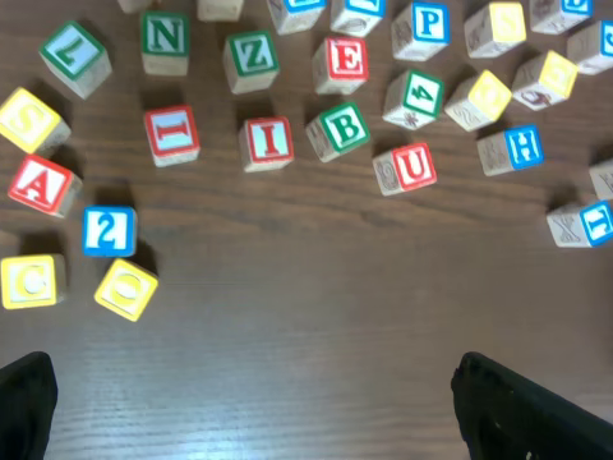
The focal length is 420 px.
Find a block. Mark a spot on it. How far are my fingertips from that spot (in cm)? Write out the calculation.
Where the fingertips would meet: pixel (246, 377), depth ≈ 9.5 cm
Block: pixel (41, 187), depth ≈ 25.0 cm
Ahead = object depth - fingertip depth = 25.0 - 9.5 = 15.5 cm
Right of the fingertips ≈ -12.6 cm
Down from the fingertips ≈ -6.0 cm
Total distance = sqrt(ahead^2 + right^2 + down^2) = sqrt(15.5^2 + (-12.6)^2 + (-6.0)^2) = 20.9 cm
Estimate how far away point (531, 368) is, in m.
0.35
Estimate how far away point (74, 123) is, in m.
0.28
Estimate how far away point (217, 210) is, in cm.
30.1
